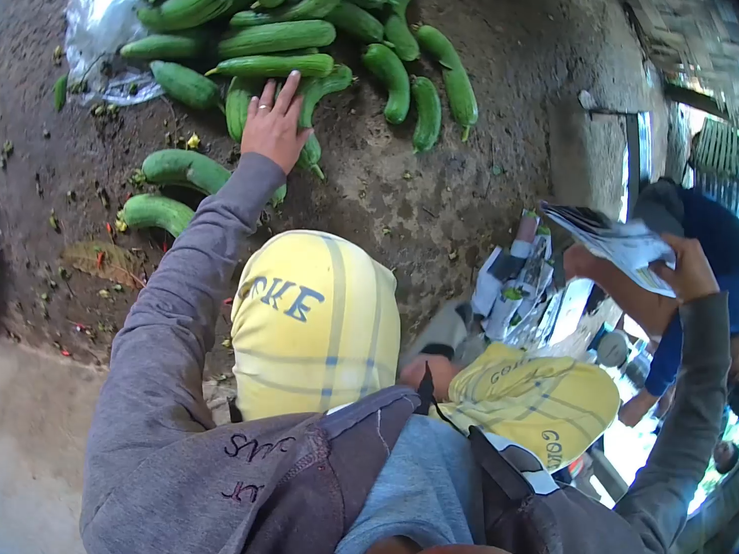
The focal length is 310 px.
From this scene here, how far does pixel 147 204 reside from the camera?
0.380m

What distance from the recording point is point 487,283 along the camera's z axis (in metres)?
0.714

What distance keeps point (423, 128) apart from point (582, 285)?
93.8 centimetres

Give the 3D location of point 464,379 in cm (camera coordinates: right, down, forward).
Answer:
(18.1, 19.4, 54.1)

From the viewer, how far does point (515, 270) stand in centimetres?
75.2

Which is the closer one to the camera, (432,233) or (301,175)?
(301,175)

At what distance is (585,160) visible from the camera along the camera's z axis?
75.1cm

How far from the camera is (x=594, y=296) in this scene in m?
1.064

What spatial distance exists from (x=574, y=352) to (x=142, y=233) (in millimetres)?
1738

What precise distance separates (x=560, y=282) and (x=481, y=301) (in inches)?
12.74

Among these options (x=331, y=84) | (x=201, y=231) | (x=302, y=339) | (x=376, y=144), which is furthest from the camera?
(x=376, y=144)

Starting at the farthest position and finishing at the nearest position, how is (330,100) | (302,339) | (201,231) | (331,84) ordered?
(330,100) → (331,84) → (201,231) → (302,339)

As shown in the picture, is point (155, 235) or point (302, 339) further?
point (155, 235)

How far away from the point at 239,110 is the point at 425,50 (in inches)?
14.43

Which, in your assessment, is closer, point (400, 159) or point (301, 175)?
point (301, 175)

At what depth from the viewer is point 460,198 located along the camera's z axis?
0.629 metres

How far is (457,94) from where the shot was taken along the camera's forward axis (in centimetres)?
49.0

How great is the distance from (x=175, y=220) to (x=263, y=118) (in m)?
0.213

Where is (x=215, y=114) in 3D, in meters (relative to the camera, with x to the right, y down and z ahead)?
(-0.246, -0.264, 0.402)

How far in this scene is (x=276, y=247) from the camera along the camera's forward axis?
0.222 metres

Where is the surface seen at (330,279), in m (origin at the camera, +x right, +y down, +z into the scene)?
(-0.026, 0.002, 0.206)

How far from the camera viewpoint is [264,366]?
0.733ft

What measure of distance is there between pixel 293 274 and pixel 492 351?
1.636 ft
